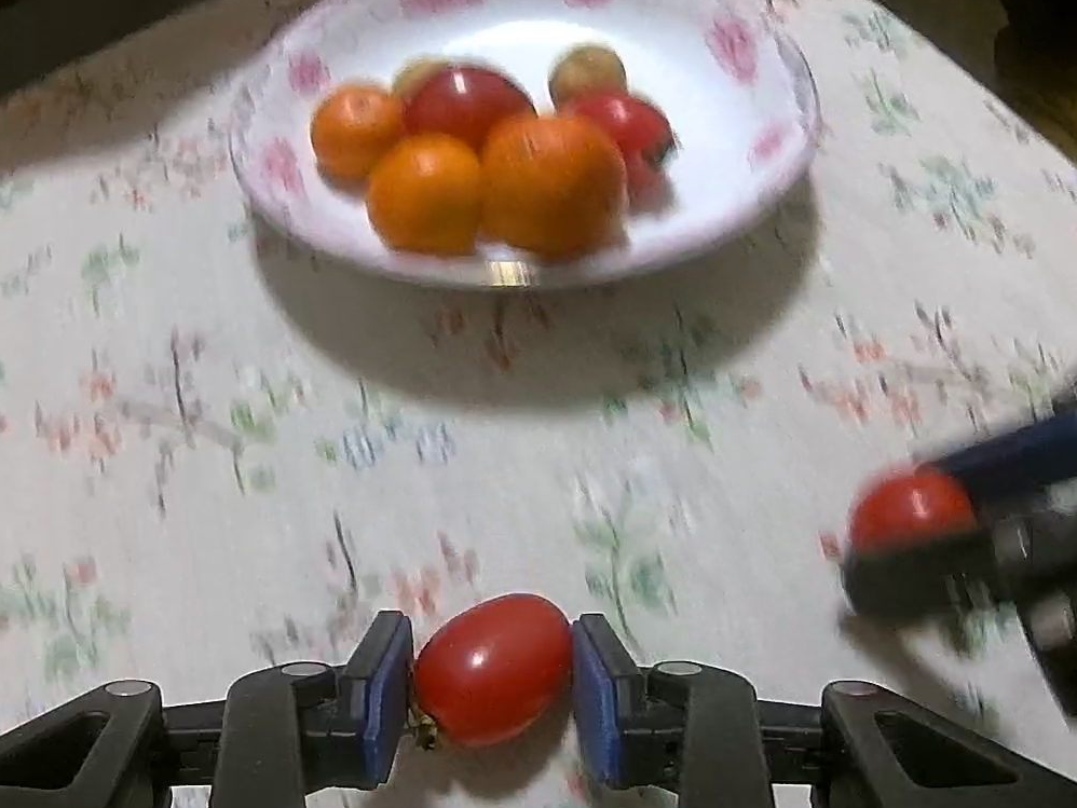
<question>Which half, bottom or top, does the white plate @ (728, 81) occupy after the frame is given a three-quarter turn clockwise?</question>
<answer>top</answer>
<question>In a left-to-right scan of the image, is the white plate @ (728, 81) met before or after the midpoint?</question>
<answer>after</answer>
